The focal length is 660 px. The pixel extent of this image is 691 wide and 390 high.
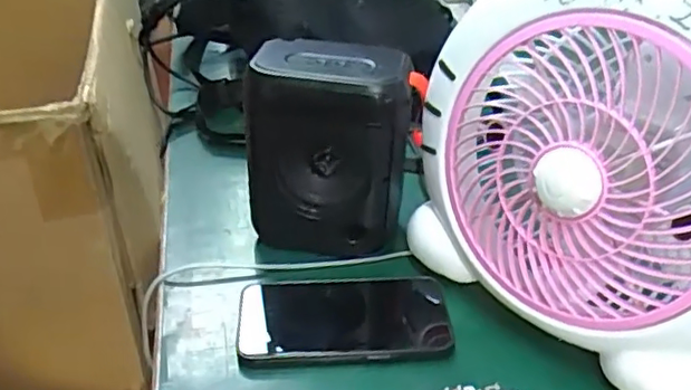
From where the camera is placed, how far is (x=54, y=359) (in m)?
0.53

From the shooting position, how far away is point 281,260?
1.724ft

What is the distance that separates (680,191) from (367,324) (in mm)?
275

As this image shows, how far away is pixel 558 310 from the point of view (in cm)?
42.6

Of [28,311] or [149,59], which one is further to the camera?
[149,59]

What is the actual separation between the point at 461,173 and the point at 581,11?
131 millimetres

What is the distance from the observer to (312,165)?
1.652ft

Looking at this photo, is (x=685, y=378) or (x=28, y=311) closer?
(x=685, y=378)

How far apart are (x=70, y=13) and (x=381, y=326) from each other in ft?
1.76

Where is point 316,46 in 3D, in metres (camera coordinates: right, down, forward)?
(-0.021, -0.110, 0.497)

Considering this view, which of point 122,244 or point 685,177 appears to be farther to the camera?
point 122,244

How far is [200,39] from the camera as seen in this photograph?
2.478 feet

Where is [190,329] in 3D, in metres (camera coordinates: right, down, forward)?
(-0.111, 0.096, 0.467)

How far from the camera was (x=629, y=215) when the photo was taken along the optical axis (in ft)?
1.22

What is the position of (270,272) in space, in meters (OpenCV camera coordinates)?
(-0.059, 0.061, 0.516)

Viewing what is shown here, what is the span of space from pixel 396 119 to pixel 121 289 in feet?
0.83

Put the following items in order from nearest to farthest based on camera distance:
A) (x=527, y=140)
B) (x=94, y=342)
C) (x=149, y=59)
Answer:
(x=527, y=140) < (x=94, y=342) < (x=149, y=59)

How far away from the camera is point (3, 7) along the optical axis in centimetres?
82.1

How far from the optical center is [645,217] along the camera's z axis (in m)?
0.36

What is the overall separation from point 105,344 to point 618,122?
1.373 ft

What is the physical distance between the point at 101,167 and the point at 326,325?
0.24 metres

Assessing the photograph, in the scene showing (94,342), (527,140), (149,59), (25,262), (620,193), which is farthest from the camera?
(149,59)

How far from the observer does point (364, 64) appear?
18.95 inches
